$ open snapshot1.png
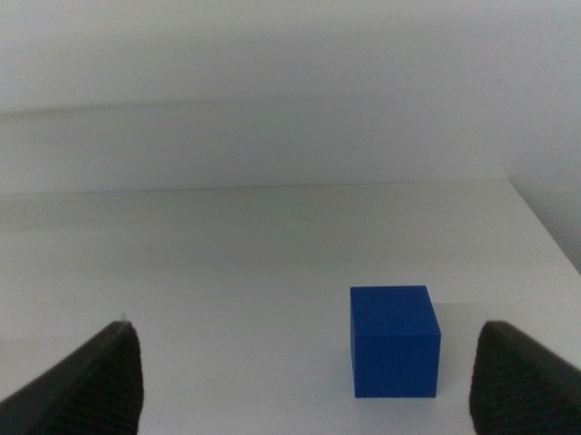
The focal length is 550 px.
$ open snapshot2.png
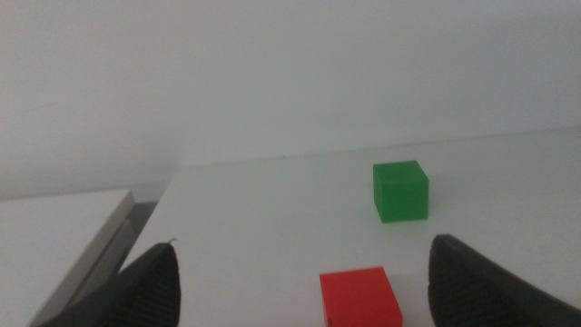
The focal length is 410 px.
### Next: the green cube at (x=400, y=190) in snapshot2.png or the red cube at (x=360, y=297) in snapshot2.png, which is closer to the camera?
red cube

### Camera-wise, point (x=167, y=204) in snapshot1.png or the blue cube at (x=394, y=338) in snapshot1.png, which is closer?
blue cube at (x=394, y=338) in snapshot1.png

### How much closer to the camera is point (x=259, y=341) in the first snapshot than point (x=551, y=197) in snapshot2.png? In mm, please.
88

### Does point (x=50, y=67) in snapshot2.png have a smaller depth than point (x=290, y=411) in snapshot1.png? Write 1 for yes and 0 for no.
0

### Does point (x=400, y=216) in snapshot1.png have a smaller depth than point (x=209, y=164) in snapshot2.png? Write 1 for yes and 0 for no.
1

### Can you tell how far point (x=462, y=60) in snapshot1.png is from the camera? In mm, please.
590

